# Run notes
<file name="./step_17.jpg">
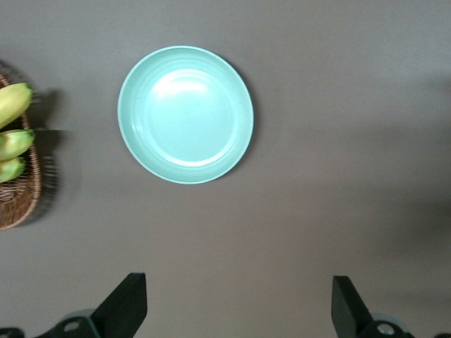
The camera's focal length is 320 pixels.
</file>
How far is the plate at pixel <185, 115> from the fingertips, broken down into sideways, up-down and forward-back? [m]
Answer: 0.102 to the left; 0.122 up; 0.327 forward
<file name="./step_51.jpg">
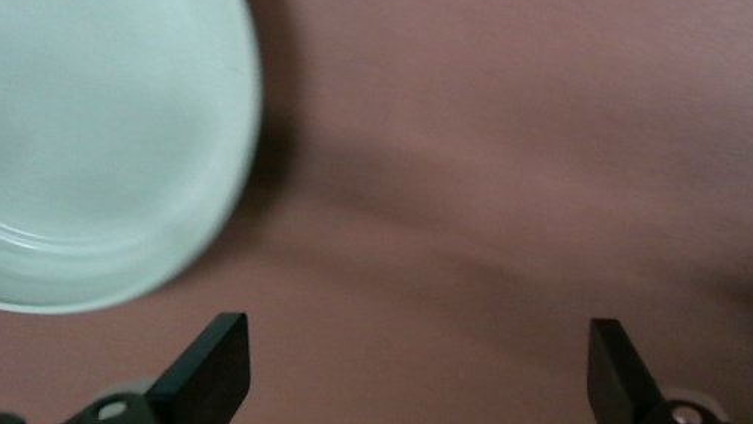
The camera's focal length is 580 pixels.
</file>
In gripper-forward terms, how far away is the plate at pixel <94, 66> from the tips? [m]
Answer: 0.077
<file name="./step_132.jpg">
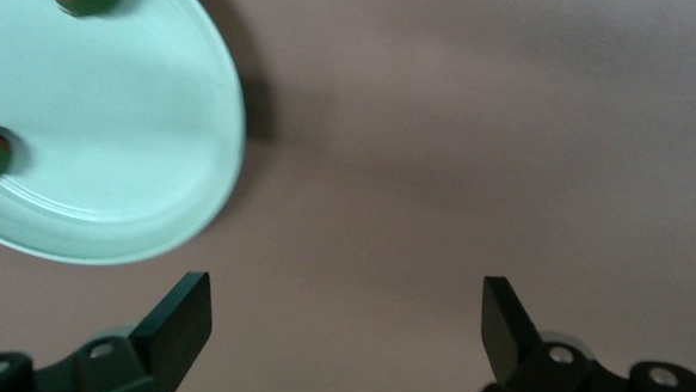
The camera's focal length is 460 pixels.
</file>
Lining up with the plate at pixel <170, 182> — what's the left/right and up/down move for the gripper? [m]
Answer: 0.115 to the left; 0.019 up
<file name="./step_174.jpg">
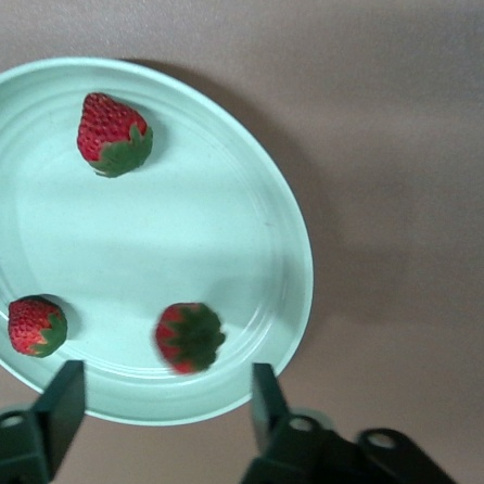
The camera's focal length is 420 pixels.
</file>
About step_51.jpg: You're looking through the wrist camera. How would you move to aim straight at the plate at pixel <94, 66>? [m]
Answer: 0.137 to the left; 0.082 up
